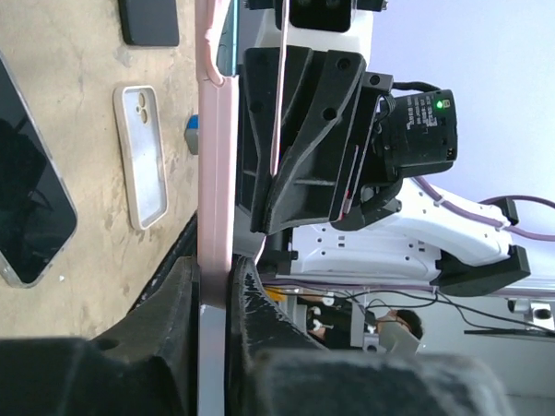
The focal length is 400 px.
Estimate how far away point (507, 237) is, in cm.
44.9
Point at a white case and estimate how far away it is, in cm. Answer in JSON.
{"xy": [136, 113], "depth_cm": 42.7}
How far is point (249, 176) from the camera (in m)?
0.197
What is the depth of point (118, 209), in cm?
39.8
